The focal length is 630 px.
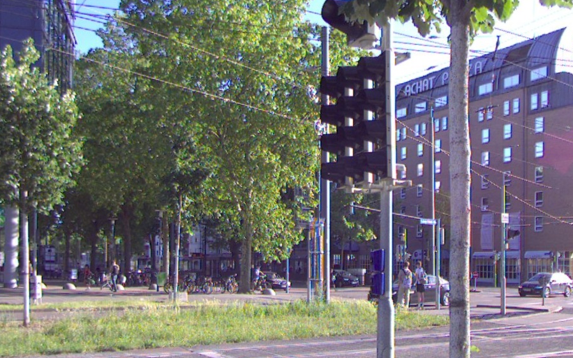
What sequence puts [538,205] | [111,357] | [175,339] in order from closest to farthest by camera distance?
[111,357] → [175,339] → [538,205]

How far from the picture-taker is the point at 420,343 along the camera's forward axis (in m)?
12.7

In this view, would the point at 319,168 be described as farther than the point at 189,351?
No

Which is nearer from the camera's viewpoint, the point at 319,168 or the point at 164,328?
the point at 319,168

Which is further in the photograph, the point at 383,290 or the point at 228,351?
the point at 228,351

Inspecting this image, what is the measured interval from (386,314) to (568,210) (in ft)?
229

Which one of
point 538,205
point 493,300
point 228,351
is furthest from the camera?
point 538,205

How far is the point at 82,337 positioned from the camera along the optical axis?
12597 millimetres

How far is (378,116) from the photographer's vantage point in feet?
18.3

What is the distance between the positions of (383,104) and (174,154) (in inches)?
894

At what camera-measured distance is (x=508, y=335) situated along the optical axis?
557 inches

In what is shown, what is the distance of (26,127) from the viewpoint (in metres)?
15.3

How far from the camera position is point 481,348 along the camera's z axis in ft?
39.2

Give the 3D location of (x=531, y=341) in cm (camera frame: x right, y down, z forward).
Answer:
(531, 336, 1320)

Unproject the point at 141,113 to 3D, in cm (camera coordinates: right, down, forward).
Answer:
(-702, -302, 3145)

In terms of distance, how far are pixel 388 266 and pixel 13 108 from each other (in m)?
11.5

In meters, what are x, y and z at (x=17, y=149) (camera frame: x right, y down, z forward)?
(-6.16, -0.64, 14.78)

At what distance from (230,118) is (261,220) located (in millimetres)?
6134

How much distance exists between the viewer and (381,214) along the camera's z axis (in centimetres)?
581

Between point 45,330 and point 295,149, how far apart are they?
21.9 m

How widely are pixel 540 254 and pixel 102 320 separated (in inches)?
2608

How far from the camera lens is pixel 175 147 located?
90.6 feet

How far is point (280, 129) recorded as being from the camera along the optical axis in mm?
32637
